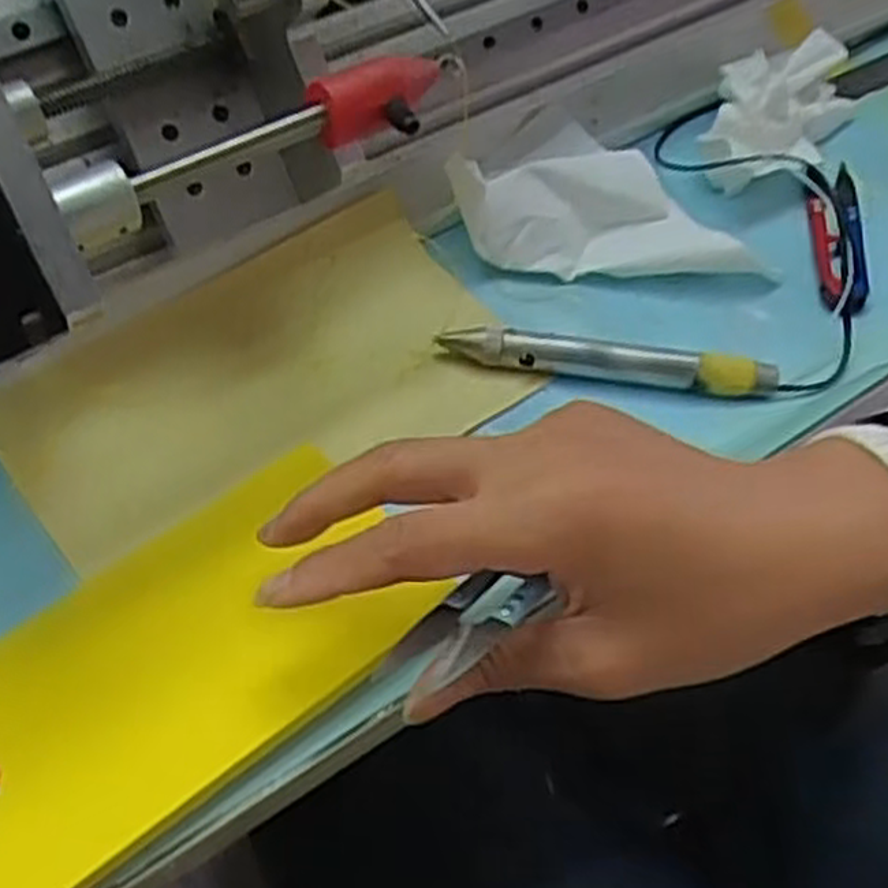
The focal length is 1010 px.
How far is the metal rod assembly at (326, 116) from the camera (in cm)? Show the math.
Opposite edges: (62, 217), (440, 73)
Real size across the view ≈ 11.3 cm
Size in the image = √((440 - 62)² + (217 - 73)²) = 404 px
Distance = focal length · real size / size in the image = 1010 · 11.3 / 404 = 28.2 cm
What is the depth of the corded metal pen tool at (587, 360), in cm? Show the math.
Opposite edges: (434, 339), (781, 382)
Real size across the view ≈ 13.3 cm
Size in the image = √((781 - 434)² + (382 - 339)²) = 350 px
Distance = focal length · real size / size in the image = 1010 · 13.3 / 350 = 38.4 cm
